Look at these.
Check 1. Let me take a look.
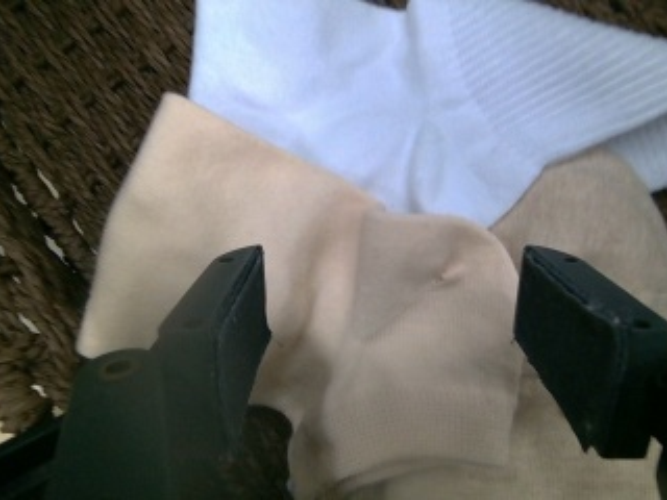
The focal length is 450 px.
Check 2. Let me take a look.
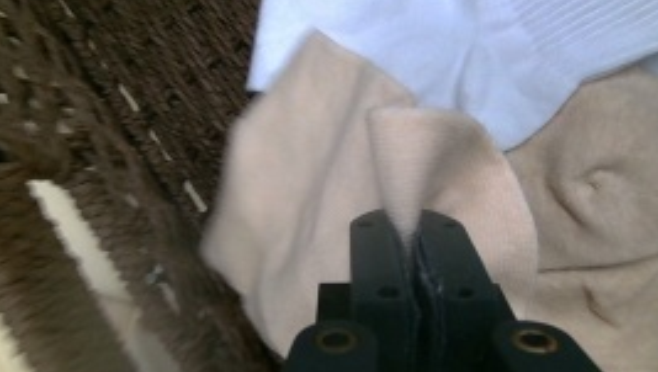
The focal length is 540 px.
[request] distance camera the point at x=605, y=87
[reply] 17.4cm.
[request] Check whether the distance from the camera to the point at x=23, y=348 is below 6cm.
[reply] No.
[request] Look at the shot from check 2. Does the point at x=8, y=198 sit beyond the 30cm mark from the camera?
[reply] No.
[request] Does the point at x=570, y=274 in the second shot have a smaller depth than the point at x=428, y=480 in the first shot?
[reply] No.
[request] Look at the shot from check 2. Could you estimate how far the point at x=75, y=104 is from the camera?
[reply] 18.3cm.
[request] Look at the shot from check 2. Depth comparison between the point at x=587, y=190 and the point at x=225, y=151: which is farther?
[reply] The point at x=225, y=151.
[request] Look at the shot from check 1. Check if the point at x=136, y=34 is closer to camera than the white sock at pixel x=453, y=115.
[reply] No.
